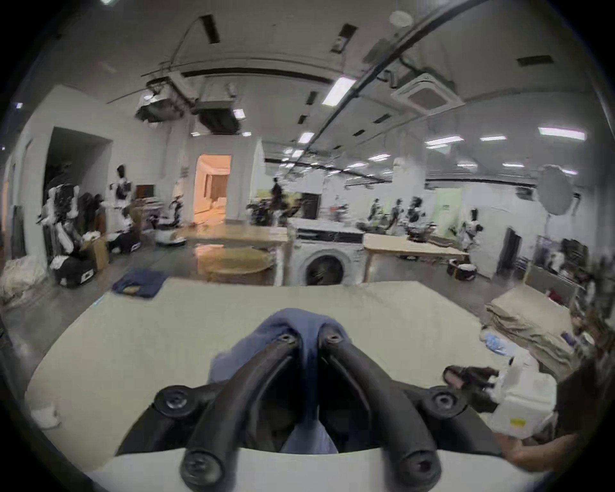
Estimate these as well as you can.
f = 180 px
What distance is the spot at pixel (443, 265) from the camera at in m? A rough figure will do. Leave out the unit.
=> 4.1
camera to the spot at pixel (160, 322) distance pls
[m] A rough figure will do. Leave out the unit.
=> 0.5
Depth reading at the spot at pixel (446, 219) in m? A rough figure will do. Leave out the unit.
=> 4.1
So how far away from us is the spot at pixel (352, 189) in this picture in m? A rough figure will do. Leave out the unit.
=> 8.0
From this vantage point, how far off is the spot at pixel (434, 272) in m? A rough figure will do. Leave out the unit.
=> 3.4
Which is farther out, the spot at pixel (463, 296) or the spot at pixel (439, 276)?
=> spot at pixel (439, 276)
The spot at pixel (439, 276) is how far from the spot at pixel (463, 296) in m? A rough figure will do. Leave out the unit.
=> 0.9
